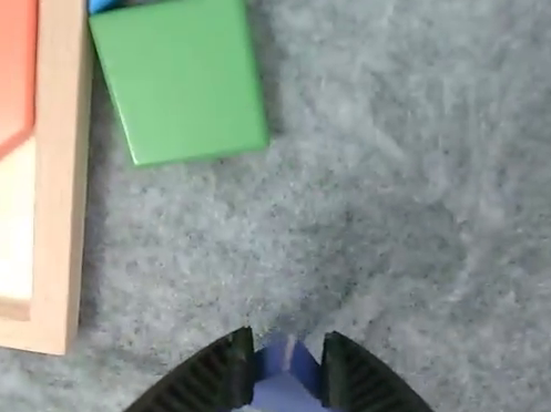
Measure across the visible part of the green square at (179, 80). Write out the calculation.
Real size ~ 3.6 cm
Edge pixels: (109, 93), (257, 66)
Size in the image = sqrt((257 - 109)**2 + (93 - 66)**2) = 150 px
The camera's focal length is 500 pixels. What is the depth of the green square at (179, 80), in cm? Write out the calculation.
Depth = focal length * real size / size in the image = 500 * 3.6 / 150 = 12.0 cm
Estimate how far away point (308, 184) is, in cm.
13.8
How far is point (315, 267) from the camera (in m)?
0.147
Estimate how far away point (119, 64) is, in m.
0.119
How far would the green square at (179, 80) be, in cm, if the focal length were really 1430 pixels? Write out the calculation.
Depth = focal length * real size / size in the image = 1430 * 3.6 / 150 = 34.3 cm
